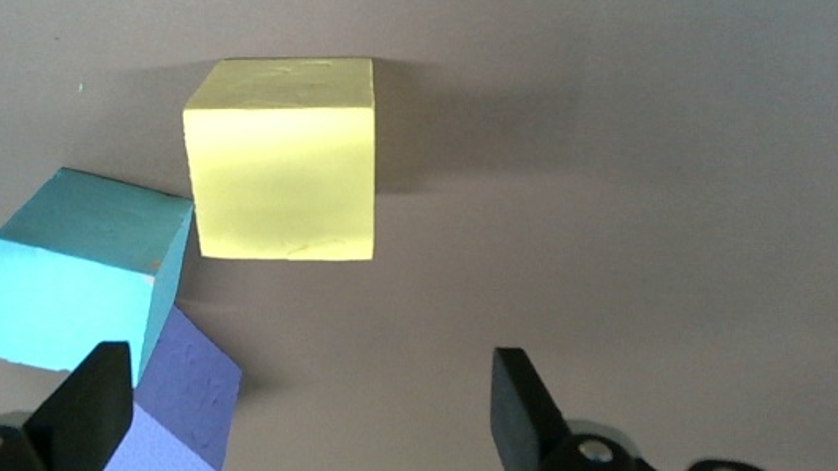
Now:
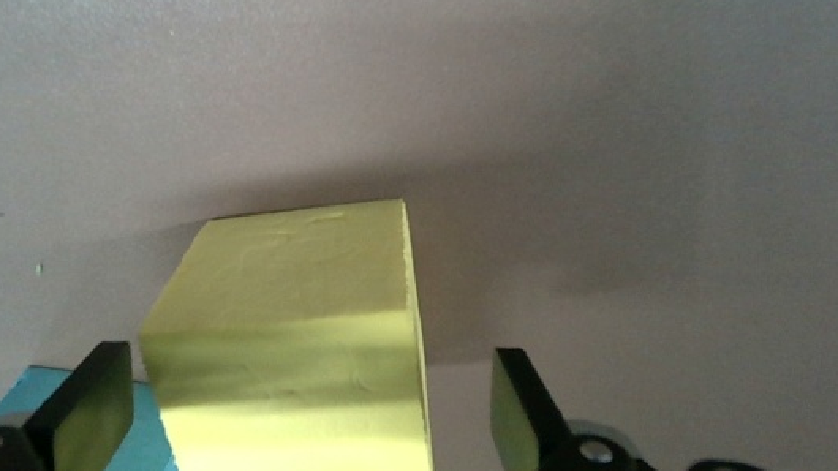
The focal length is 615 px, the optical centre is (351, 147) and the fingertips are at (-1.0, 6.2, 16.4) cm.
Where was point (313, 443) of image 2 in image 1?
[296, 202]
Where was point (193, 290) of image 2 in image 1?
[220, 91]
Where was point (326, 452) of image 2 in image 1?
[303, 210]
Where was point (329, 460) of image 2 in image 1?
[304, 217]
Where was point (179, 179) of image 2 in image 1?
[203, 26]
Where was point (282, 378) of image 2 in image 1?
[282, 150]
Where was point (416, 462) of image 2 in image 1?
[364, 223]
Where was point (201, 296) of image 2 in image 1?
[226, 94]
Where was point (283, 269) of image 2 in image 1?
[284, 86]
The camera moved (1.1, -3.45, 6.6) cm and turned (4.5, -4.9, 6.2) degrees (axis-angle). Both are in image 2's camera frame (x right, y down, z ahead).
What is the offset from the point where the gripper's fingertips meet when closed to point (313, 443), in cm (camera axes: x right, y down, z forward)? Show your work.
Match in image 1: (296, 202)
Lens distortion: small
Corrected for the turn = (296, 202) rotated by (-4.5, 4.9, -6.2) degrees = (357, 254)
Parallax in y = 254 - 443 = -189 px
Pixels from centre = 254 - 147 = 107 px
Depth = (focal length · move down - pixels from centre · move ahead) / parallax = (615 · (-3.45) - 107 · 6.6) / (-189) = (-2121.75 - 706.2) / (-189) = -2827.95 / (-189) = 15.0 cm
Right of the camera = (x - centre x) · depth / focal length = (313 - 351) · 15.0 / 615 = -0.9 cm
Down from the camera = (y - centre y) · depth / focal length = (443 - 147) · 15.0 / 615 = 7.2 cm
Offset = (right, down, depth) - fingertips = (-0.9, 7.2, 15.0) - (-1.0, 6.2, 16.4) = (0.1, 1.0, -1.4) cm
If I closed now, would that point be between the fingertips? yes
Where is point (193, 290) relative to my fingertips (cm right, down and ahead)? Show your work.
Match in image 1: (220, 91)
Lens distortion: small
Corrected for the turn = (220, 91) rotated by (-4.5, 4.9, -6.2) degrees = (272, 151)
Parallax in y = 151 - 290 = -139 px
Pixels from centre = 151 - 147 = 4 px
Depth = (focal length · move down - pixels from centre · move ahead) / parallax = (615 · (-3.45) - 4 · 6.6) / (-139) = (-2121.75 - 26.4) / (-139) = -2148.15 / (-139) = 15.5 cm
Right of the camera = (x - centre x) · depth / focal length = (193 - 351) · 15.5 / 615 = -4.0 cm
Down from the camera = (y - centre y) · depth / focal length = (290 - 147) · 15.5 / 615 = 3.6 cm
Offset = (right, down, depth) - fingertips = (-4.0, 3.6, 15.5) - (-1.0, 6.2, 16.4) = (-3.0, -2.6, -0.9) cm
If I closed now, would that point be between the fingertips? no
